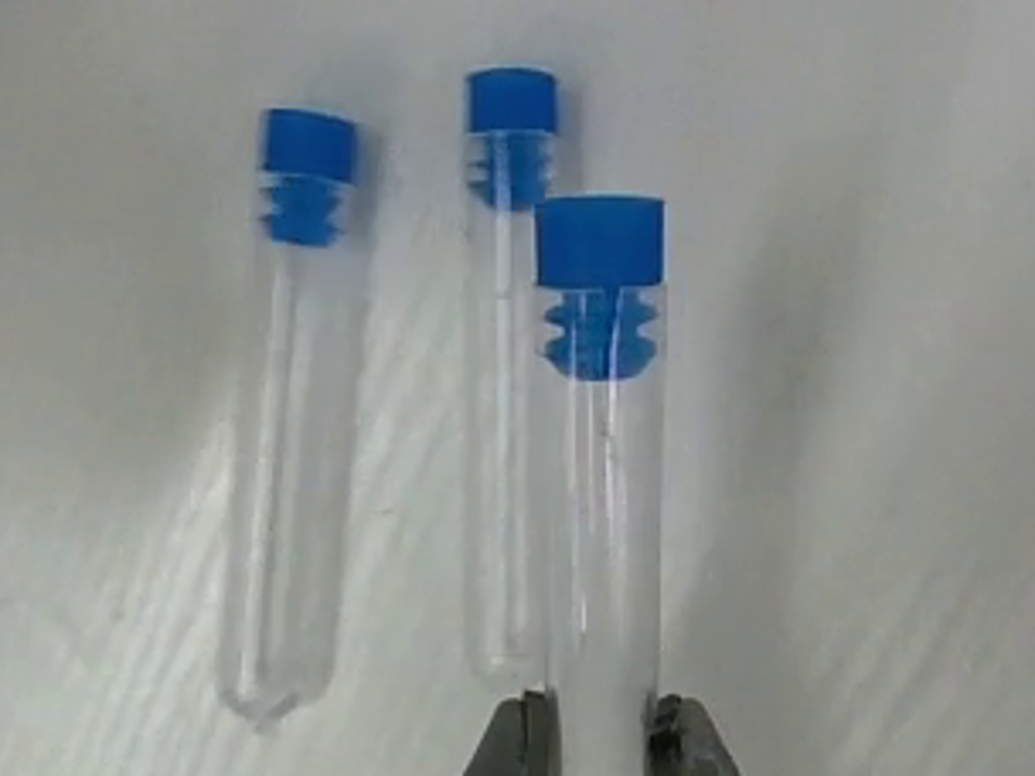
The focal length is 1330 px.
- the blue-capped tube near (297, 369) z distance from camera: 19.0 cm.
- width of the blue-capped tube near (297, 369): 1.7 cm.
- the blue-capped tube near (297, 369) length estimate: 8.6 cm.
